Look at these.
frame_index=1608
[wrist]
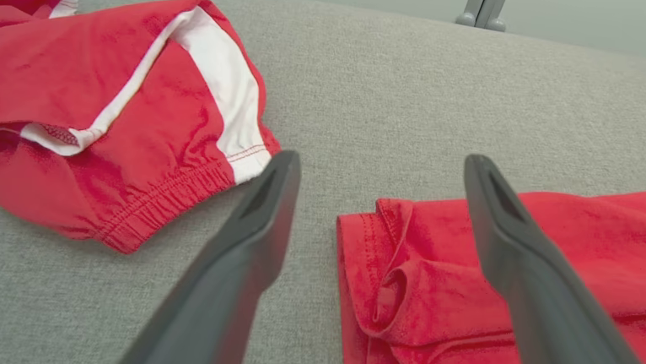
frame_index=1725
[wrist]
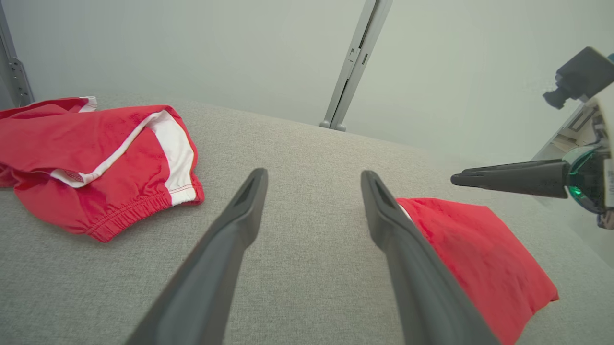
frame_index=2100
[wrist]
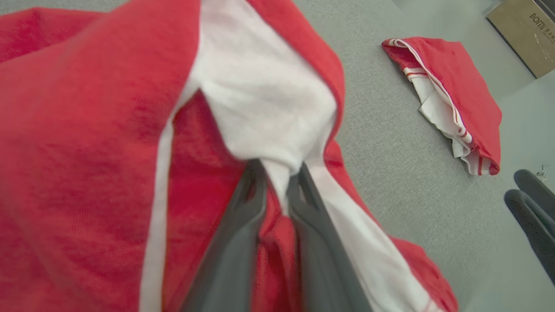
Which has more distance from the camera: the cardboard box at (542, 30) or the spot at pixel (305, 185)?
the cardboard box at (542, 30)
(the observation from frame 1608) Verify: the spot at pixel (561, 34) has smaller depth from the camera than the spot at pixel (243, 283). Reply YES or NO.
NO
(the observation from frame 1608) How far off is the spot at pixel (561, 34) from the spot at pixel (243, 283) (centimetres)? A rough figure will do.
Straight line: 94cm.
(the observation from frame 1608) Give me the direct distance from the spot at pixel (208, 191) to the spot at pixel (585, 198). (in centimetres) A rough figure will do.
Estimated: 22cm.
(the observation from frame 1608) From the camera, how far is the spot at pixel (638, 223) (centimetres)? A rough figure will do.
It's 23cm away.
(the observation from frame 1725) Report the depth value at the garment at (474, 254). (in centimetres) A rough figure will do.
27cm or so.
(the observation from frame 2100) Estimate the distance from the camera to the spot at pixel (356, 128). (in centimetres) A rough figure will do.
29cm.
